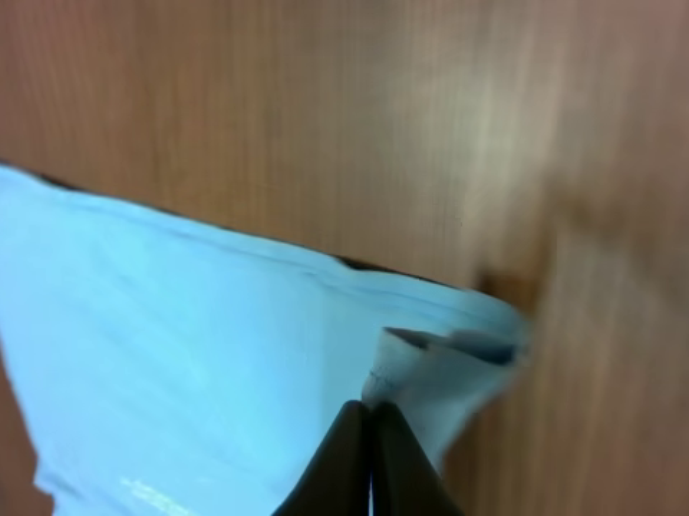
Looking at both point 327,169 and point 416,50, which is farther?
point 327,169

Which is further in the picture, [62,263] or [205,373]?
[62,263]

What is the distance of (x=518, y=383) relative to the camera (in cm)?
18.8

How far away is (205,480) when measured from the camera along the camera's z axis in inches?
13.18

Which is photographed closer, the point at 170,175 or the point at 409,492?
the point at 409,492

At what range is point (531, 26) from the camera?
0.14m

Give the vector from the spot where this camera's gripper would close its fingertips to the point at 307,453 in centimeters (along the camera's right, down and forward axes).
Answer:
(-2.5, 7.8, 17.3)

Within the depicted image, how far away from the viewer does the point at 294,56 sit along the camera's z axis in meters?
0.19

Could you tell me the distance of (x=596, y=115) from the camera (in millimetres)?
143

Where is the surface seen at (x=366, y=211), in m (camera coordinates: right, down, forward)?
(0.010, -0.020, 0.197)

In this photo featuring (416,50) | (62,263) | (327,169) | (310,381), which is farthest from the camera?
(62,263)

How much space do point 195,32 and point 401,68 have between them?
10.1cm

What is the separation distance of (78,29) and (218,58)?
0.10 m

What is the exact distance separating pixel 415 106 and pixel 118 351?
0.27 meters

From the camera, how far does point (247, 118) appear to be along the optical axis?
0.21 meters

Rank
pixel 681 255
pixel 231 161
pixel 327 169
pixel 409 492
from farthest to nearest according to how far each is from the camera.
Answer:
pixel 231 161 → pixel 327 169 → pixel 681 255 → pixel 409 492

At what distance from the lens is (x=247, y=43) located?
19.8 centimetres

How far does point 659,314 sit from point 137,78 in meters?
0.25

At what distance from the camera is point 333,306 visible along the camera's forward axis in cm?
22.2

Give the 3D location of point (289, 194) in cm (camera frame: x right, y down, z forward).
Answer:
(-2.5, -2.9, 21.4)

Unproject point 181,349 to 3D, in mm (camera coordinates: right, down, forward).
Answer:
(-101, 57, 295)

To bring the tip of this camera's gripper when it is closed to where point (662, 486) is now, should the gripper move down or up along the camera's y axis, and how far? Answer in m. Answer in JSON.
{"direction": "down", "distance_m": 0.054}

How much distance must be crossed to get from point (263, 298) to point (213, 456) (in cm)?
14.4

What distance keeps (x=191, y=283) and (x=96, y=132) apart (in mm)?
99

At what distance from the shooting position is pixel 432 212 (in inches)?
7.15

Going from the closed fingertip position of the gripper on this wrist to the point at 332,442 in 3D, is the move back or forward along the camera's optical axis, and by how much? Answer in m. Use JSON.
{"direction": "back", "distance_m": 0.021}

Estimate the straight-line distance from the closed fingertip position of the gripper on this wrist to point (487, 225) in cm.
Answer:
10.3
